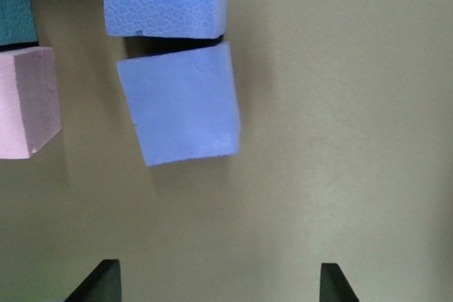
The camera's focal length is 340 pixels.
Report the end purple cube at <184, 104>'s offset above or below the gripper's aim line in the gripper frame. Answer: 8.5 centimeters up
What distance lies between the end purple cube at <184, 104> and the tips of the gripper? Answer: 9.4 centimeters
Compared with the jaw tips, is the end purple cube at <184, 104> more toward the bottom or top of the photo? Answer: top
